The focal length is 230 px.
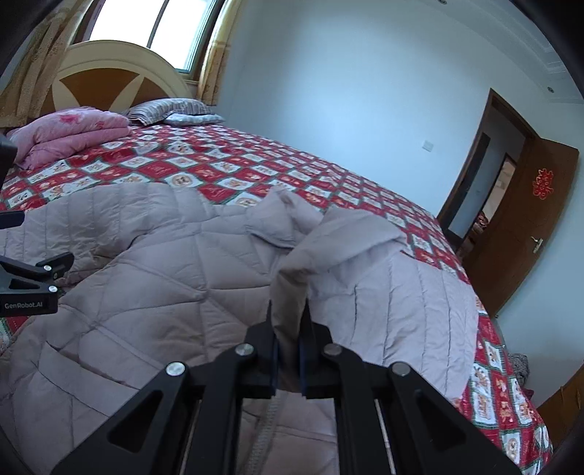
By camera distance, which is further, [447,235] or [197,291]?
[447,235]

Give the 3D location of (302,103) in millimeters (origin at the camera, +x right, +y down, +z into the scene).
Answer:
(163, -1434, 1865)

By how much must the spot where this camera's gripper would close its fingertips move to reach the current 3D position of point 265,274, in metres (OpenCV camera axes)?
(-0.026, -0.005, 0.148)

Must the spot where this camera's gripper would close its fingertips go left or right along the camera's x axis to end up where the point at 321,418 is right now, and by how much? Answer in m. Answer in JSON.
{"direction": "right", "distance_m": 0.027}

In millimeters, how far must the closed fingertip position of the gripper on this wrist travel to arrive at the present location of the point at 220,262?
141

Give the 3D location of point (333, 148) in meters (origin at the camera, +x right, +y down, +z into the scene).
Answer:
(0.464, -0.984, 1.989)

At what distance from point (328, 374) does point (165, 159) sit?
688 mm

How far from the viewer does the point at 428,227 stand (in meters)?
0.828

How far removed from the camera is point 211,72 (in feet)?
4.396

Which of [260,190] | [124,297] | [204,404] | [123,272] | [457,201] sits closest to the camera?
[204,404]

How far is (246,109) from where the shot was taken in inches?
80.52

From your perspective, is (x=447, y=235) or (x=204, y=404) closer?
(x=204, y=404)

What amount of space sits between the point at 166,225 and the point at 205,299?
12.8 cm

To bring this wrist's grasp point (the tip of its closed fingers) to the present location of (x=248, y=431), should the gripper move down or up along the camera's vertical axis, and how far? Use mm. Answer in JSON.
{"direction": "down", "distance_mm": 95}

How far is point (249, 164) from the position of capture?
2.380 feet

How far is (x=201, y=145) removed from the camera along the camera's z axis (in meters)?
0.790

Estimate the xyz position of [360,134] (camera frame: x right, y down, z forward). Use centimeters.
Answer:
(70.9, -109.2, 184.3)

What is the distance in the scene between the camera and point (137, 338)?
0.137 meters

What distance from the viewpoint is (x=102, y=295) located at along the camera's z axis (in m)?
0.151

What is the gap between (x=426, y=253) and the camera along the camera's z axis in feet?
1.940

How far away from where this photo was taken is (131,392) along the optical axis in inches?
4.11

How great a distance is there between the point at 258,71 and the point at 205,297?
2.506m

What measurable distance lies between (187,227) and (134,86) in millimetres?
1446

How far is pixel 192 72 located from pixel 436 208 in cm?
265.0

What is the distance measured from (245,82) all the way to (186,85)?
868mm

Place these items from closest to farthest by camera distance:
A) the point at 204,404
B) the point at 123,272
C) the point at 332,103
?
the point at 204,404 → the point at 123,272 → the point at 332,103

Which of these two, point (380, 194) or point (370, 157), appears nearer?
point (380, 194)
